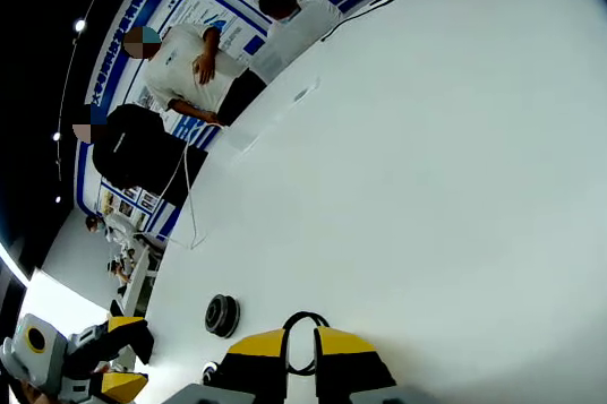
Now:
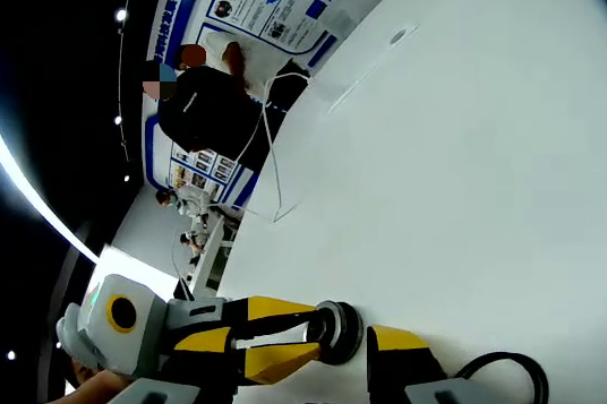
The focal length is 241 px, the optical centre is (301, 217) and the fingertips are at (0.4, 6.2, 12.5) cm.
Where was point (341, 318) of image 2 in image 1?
[224, 307]
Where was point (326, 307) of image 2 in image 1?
[218, 298]
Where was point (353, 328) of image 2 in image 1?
[232, 314]
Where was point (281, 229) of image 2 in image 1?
[198, 253]
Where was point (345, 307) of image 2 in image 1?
[229, 300]
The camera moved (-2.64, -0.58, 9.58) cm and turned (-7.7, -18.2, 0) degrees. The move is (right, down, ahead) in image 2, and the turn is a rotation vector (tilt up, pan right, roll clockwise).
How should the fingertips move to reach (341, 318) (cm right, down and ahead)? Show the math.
Match in image 1: (224, 307)
Lens distortion: too large to triangulate
Depth by eye ≈ 13.3 cm
Right of the camera ≈ 2.4 cm
Down from the camera ≈ 6.1 cm
Offset = (right, down, depth) - fingertips = (2.4, 6.1, 13.3) - (0.4, 6.2, 12.5) = (2.0, -0.1, 0.8) cm
Between the fingers? maybe
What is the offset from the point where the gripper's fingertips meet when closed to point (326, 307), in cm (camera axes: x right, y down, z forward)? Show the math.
Match in image 1: (218, 298)
Lens distortion: too large to triangulate
Depth by eye ≈ 14.6 cm
Right of the camera ≈ 1.6 cm
Down from the camera ≈ 5.8 cm
Offset = (right, down, depth) - fingertips = (1.6, 5.8, 14.6) - (0.4, 6.2, 12.5) = (1.2, -0.4, 2.1) cm
Between the fingers? no
